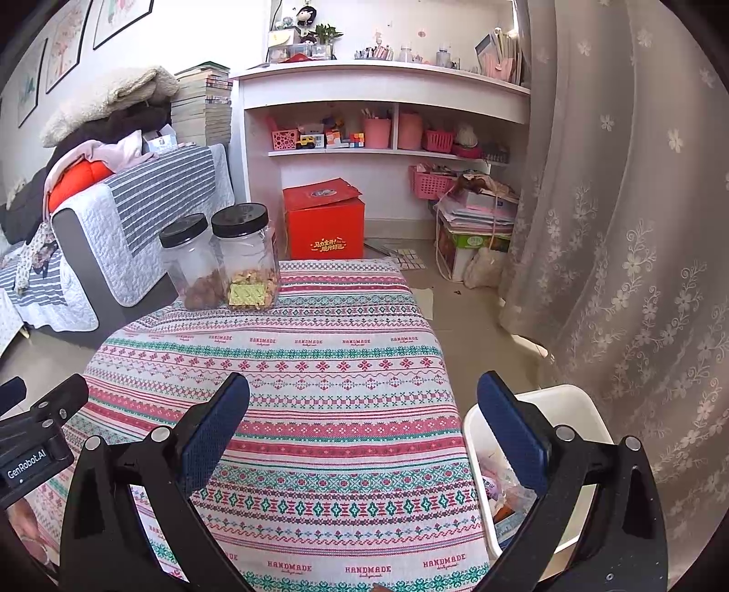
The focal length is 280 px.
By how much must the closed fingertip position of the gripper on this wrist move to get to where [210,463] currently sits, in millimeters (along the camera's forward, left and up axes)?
(-64, 49, -15)

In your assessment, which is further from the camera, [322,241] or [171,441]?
[322,241]

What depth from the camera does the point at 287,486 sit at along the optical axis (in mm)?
233

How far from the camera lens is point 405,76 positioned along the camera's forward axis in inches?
23.45

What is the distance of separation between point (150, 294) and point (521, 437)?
0.836m

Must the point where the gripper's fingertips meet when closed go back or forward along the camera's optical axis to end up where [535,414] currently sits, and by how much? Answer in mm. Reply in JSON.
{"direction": "back", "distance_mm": 55}

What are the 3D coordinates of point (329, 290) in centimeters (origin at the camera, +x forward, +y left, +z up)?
(50.9, 6.4, 1.3)

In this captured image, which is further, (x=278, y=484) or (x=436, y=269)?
(x=436, y=269)

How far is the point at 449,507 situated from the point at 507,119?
0.942 metres

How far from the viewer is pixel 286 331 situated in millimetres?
418

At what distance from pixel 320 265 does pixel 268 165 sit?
2.124 ft

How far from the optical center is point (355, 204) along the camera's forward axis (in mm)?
886

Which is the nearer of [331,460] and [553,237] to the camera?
[331,460]

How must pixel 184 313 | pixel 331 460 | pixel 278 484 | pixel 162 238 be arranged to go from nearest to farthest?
pixel 278 484 → pixel 331 460 → pixel 162 238 → pixel 184 313

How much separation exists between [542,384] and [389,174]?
102.3cm

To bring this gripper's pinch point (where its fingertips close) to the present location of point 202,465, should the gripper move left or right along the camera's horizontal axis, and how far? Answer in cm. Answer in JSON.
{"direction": "left", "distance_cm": 4.9}

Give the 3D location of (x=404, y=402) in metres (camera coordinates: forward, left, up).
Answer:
(0.325, -0.048, -0.128)

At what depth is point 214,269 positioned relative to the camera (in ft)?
1.430

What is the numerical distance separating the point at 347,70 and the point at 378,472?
2.869 feet

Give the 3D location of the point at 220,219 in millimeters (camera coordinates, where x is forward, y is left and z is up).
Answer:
(375, 220, 118)

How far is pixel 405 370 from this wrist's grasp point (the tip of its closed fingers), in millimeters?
248

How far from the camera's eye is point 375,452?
271 millimetres

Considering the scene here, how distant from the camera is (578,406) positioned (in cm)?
31.0

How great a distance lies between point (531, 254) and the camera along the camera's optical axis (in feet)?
2.140

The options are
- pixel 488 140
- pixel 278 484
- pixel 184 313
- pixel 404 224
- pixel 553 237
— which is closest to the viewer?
pixel 278 484

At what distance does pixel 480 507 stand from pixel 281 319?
38.0 centimetres

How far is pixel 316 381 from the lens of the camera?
1.142 feet
